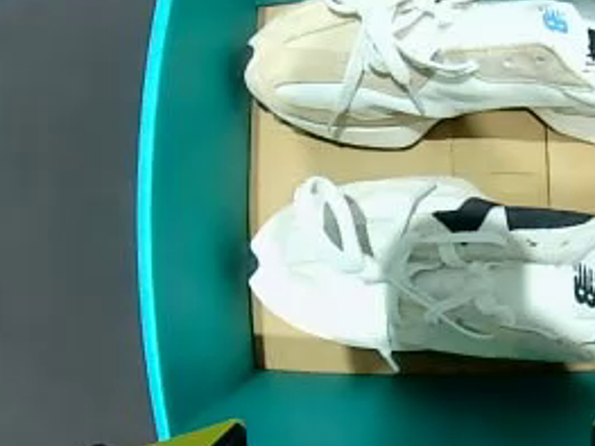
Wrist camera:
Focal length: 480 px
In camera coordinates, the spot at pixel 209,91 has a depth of 27.5cm.
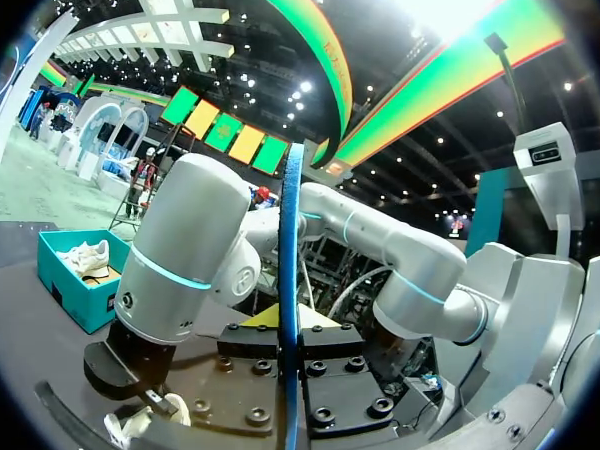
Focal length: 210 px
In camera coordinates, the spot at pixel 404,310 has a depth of 29.2cm.
